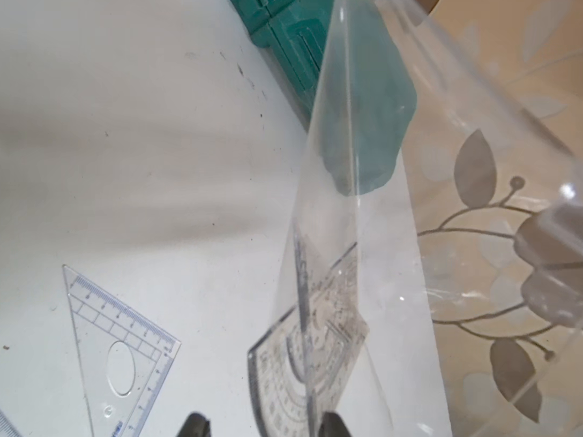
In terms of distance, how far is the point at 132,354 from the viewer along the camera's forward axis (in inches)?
7.82

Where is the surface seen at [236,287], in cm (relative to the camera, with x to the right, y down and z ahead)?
(-4.2, 4.9, 26.7)

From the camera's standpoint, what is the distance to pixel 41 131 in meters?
0.183

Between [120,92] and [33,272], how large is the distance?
0.115m

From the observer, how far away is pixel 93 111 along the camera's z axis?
206 millimetres

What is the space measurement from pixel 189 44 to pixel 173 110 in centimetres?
5.7

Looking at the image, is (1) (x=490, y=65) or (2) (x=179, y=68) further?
(1) (x=490, y=65)

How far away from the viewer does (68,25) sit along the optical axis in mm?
203

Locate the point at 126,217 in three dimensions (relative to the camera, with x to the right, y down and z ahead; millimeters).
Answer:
(-101, 0, 210)

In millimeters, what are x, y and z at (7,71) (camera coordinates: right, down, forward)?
(-146, -71, 175)

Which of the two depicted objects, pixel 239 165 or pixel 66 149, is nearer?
pixel 66 149

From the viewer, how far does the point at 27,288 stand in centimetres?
16.5

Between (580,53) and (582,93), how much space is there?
0.157 feet

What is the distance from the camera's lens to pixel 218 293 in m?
0.253

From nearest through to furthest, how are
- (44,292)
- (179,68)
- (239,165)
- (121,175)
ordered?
(44,292), (121,175), (179,68), (239,165)

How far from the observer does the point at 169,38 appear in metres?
0.257

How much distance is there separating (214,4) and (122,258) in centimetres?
21.5

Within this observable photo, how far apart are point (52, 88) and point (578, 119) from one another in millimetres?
586

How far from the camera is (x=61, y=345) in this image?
0.173m

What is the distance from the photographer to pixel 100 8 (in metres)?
0.220

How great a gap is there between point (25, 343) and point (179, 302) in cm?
8.6

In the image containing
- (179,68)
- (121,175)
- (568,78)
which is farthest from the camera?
(568,78)

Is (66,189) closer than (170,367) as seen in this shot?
Yes
